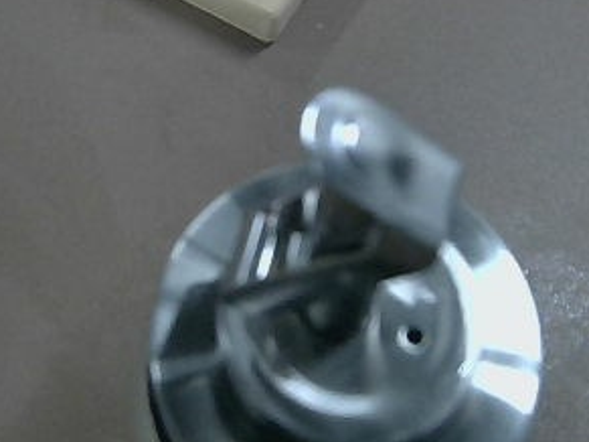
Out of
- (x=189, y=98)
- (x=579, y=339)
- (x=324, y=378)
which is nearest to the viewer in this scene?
(x=324, y=378)

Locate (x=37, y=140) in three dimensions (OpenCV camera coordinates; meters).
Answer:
(-0.087, -0.027, 0.312)

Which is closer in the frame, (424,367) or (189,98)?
(424,367)

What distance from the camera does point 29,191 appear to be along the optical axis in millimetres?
304

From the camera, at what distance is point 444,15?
1.130 feet

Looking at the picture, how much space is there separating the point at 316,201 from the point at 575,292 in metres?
0.228

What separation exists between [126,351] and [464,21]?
17.1 cm

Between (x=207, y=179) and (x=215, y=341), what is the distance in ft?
0.654

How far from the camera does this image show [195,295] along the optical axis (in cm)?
11.9

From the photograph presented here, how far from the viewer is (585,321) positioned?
30.1 cm

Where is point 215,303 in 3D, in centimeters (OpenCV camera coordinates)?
(-1.0, 1.0, 11.6)

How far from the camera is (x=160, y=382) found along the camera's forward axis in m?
0.118

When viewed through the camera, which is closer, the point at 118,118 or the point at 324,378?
the point at 324,378

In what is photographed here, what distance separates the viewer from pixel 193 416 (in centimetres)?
11.5

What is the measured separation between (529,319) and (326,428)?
0.106 ft

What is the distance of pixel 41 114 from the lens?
316 millimetres

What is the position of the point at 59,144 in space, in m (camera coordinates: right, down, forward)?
(-0.079, -0.026, 0.312)

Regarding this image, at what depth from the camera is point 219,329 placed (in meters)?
0.114

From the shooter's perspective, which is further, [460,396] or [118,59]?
[118,59]

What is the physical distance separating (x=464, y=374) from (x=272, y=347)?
0.024 m

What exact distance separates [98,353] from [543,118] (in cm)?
17.1

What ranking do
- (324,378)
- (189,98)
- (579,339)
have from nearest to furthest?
1. (324,378)
2. (579,339)
3. (189,98)

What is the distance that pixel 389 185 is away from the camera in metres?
0.082
